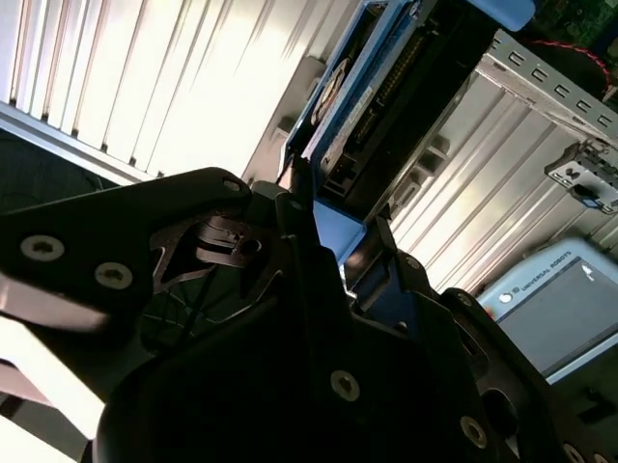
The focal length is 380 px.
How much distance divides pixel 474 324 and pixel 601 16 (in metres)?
0.445

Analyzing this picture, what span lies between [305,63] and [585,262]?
17.91 inches

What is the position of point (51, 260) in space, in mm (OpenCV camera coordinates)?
(-43, 5, 64)

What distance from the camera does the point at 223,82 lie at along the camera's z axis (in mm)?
451

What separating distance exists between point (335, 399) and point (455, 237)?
1.710 feet

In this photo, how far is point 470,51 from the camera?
121mm

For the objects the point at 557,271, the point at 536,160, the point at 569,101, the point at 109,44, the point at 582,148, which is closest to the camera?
the point at 569,101

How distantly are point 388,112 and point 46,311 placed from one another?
11.2 cm

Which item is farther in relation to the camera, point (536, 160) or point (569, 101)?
point (536, 160)

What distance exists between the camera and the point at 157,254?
0.294 ft

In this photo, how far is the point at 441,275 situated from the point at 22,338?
0.571 meters

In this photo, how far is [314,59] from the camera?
430 mm

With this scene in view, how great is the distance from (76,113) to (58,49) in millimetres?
73

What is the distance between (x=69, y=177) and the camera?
142.2 centimetres

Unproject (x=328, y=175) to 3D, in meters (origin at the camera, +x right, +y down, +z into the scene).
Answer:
(0.008, -0.020, 0.138)

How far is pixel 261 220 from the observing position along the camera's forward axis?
10.9cm

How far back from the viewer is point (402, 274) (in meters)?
0.115

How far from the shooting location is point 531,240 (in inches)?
21.13

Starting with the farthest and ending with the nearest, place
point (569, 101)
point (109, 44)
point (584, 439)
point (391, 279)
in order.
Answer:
point (109, 44), point (569, 101), point (391, 279), point (584, 439)

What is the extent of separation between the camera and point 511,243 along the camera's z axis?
54.2 centimetres

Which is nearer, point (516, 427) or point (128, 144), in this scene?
point (516, 427)

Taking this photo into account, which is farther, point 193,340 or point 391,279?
point 391,279

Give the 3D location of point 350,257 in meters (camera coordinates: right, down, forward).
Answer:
(0.016, 0.010, 0.141)
